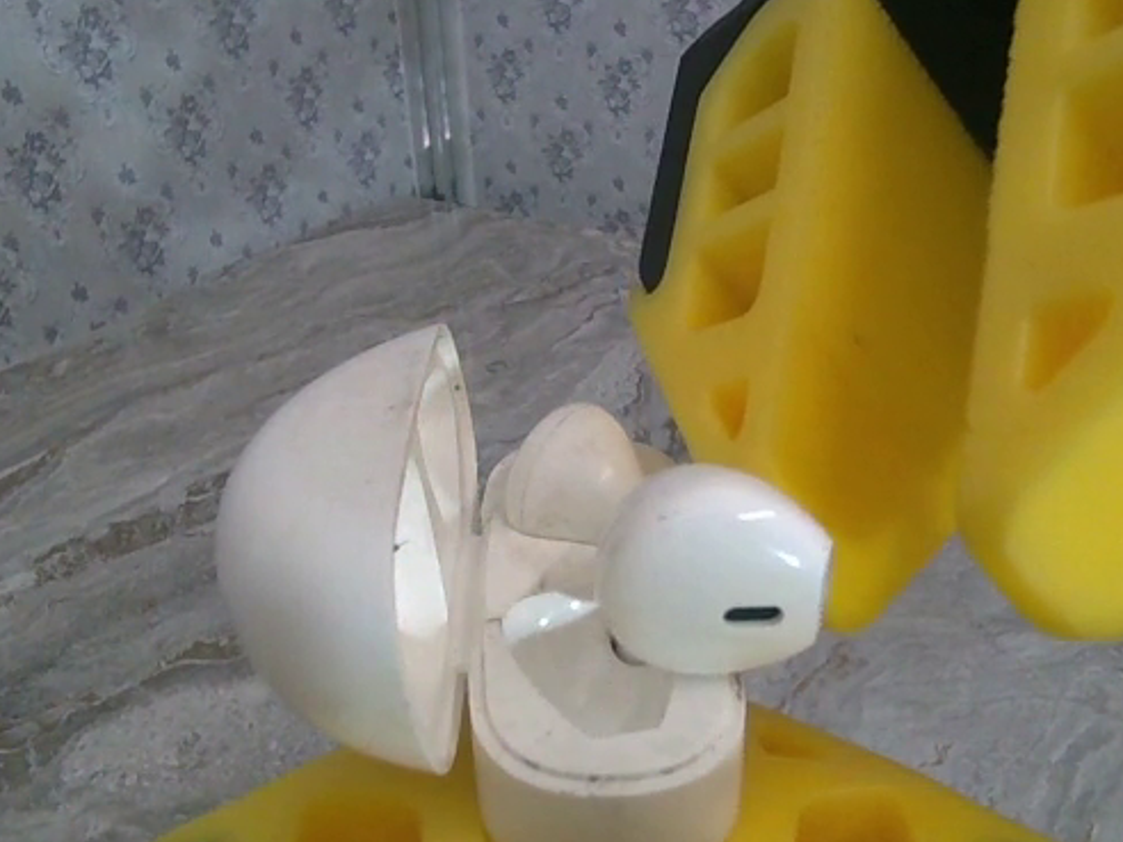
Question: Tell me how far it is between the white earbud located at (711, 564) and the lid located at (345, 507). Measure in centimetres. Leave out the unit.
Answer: 2.4

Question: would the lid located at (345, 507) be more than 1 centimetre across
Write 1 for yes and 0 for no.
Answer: 1

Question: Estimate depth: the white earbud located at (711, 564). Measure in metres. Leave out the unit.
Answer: 0.059

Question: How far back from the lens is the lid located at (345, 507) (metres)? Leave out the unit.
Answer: 0.058

